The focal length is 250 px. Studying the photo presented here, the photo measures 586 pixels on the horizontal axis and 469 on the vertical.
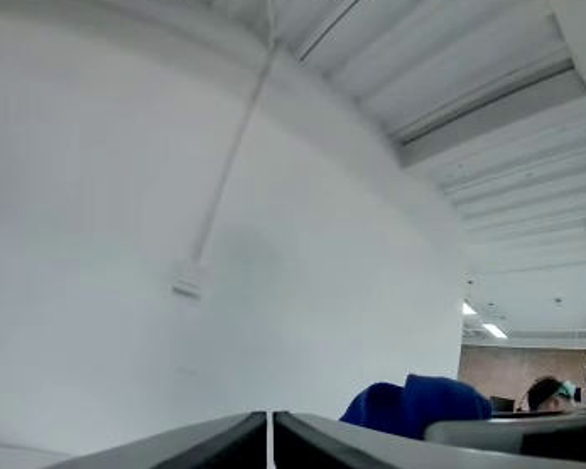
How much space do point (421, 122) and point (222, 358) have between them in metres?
1.417

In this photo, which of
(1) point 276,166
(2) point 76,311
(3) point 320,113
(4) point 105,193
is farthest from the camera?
(3) point 320,113

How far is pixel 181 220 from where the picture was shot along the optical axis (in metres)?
0.698

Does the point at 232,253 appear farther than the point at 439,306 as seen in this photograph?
No

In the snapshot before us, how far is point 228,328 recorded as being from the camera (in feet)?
2.282

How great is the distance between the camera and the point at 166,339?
589 mm

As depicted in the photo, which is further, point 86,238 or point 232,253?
point 232,253

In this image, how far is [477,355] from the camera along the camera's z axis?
3792mm

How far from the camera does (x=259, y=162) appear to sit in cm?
88.7

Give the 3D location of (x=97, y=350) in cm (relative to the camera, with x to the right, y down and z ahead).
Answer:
(-48.9, 27.0, 48.2)

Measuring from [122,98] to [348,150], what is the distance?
0.919 m

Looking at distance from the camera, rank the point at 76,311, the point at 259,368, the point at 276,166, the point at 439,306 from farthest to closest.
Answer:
the point at 439,306
the point at 276,166
the point at 259,368
the point at 76,311

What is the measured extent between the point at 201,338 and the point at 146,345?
156mm

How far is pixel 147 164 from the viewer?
67.7cm

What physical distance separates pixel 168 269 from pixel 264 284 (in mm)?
302

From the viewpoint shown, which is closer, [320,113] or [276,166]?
[276,166]

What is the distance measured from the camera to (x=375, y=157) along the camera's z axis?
1.297 meters

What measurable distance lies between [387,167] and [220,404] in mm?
1322

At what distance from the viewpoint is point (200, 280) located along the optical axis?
68.5cm

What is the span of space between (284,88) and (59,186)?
900 mm

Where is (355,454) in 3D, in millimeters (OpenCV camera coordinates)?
(22, 68, 61)

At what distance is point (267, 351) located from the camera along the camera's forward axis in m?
0.747

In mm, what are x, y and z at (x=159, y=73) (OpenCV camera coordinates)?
(-428, -567, 757)
